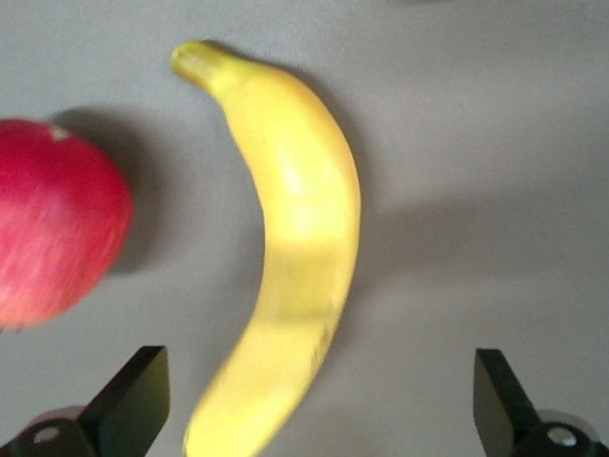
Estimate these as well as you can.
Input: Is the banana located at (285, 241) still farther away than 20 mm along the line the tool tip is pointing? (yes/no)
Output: Yes.
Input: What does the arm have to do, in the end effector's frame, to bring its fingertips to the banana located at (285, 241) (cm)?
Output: It's 1.5 cm to the left, 3.6 cm up and 3.4 cm forward in the gripper's frame.
